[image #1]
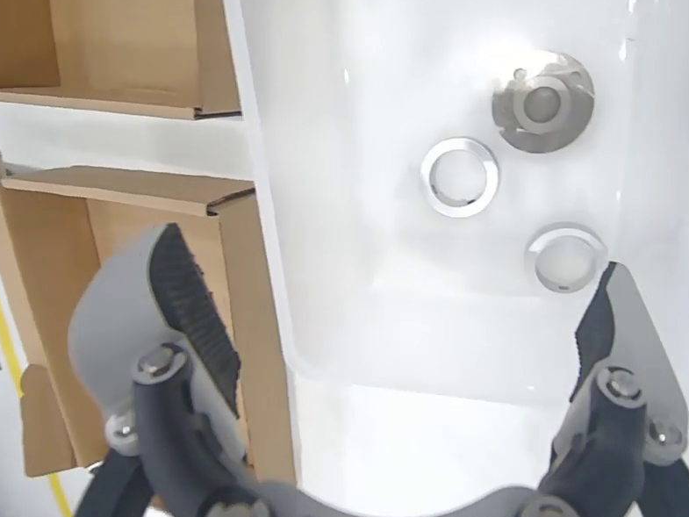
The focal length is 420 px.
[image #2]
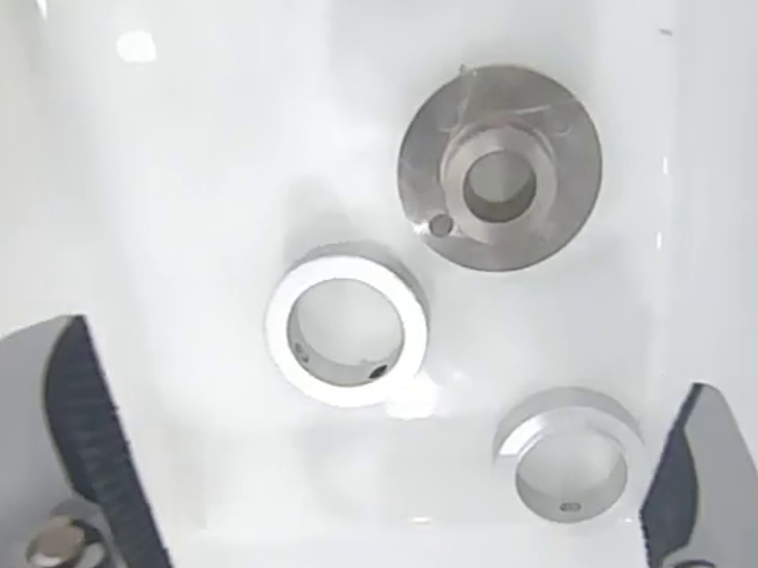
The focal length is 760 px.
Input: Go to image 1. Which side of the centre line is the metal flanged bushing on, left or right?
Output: Right
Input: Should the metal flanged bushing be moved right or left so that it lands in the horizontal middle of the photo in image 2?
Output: Left
